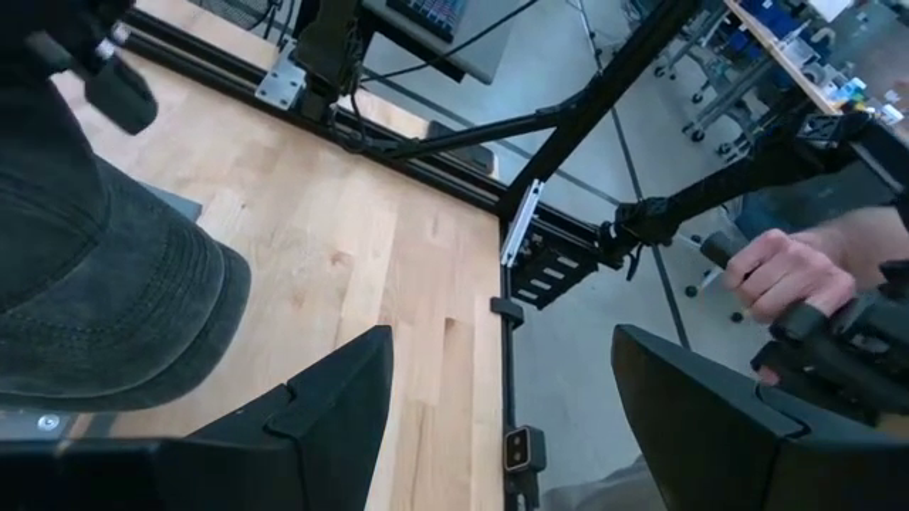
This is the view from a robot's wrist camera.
- I need to line up with the hat @ (x=124, y=288). How far sideways?
- Left 20 centimetres
- After going 20 centimetres forward, am I still short of the hat @ (x=124, y=288)? Yes or no?
- No
